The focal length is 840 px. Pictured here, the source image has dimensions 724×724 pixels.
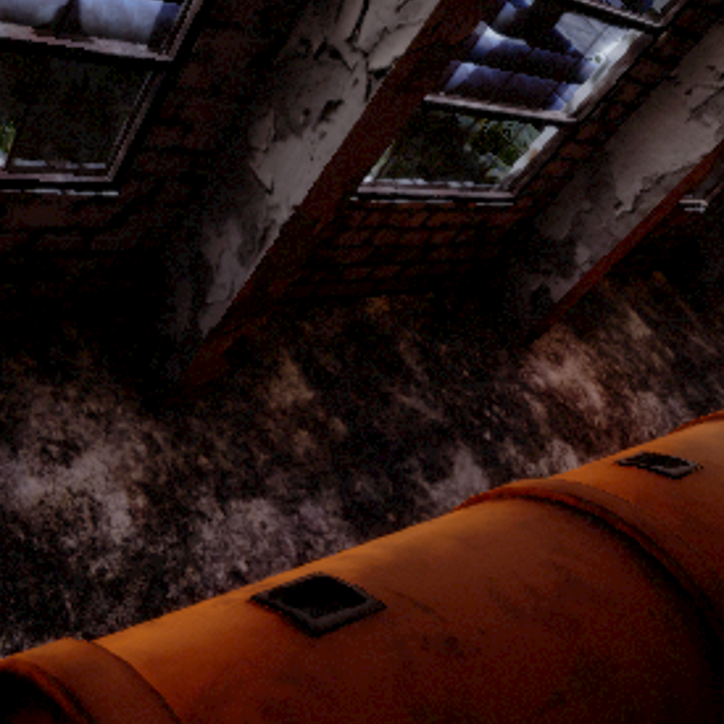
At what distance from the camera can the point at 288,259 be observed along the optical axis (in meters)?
5.45

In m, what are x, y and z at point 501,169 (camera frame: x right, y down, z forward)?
(2.22, -3.18, 13.62)

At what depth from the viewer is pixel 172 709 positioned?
9.26 feet

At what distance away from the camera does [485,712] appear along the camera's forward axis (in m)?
3.40

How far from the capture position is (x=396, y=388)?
26.1 ft

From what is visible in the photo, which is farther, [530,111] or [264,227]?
[530,111]

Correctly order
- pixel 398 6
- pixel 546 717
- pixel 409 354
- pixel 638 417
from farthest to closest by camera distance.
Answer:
pixel 638 417, pixel 409 354, pixel 398 6, pixel 546 717

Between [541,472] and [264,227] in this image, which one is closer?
[264,227]

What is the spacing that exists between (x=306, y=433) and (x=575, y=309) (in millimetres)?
5117

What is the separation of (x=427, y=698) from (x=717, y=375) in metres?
9.75

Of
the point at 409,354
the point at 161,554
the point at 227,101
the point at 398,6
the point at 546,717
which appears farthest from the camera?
the point at 409,354

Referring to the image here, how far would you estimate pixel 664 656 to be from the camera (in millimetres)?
4157

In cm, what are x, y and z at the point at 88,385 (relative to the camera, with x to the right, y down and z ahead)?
(-197, 15, 594)

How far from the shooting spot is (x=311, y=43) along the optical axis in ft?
15.6

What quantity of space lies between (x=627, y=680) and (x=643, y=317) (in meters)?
8.43

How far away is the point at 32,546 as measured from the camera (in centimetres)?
509

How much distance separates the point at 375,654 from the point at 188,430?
10.6 ft

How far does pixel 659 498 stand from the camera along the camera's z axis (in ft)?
17.1

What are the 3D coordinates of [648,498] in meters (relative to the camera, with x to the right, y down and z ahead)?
(1.60, 0.72, 5.18)

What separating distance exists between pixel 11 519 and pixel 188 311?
1.76m

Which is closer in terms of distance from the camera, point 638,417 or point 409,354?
point 409,354

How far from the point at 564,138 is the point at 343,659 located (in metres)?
5.97

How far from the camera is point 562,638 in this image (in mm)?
3872
